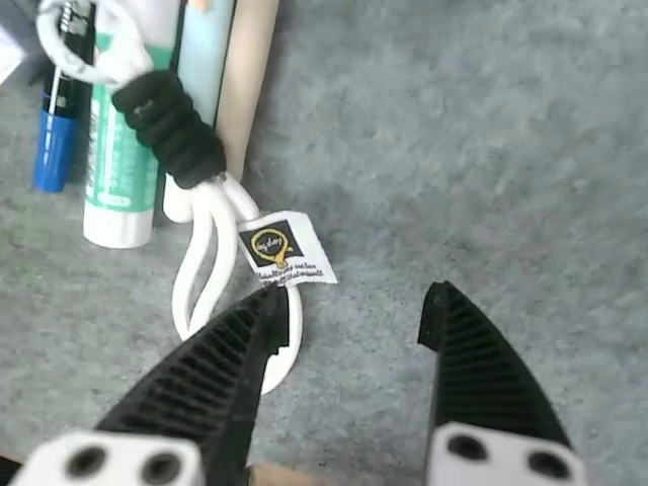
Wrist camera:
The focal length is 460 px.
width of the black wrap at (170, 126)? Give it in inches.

Roughly 0.6 inches.

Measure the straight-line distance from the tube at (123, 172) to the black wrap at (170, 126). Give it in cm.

Roughly 2.7 centimetres.

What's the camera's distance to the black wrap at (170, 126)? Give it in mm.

Roughly 116 millimetres.

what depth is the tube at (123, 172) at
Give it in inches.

Roughly 5.2 inches.

